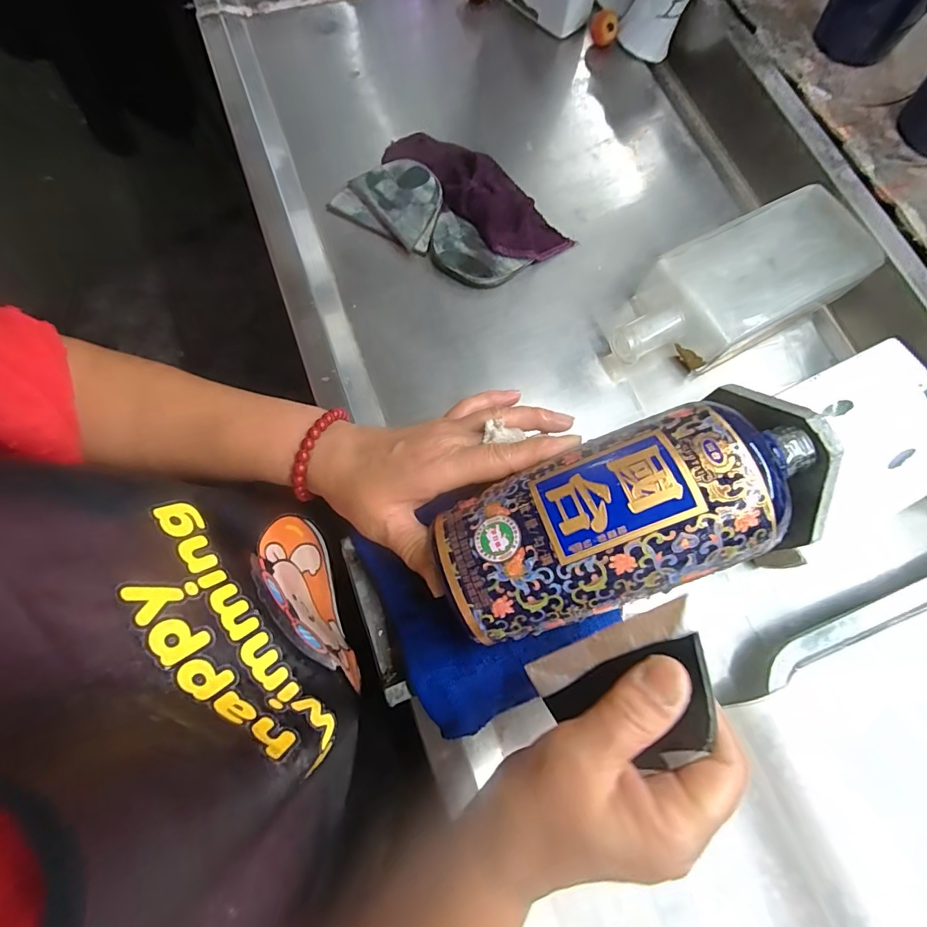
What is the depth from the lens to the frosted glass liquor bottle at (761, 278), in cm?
37.9
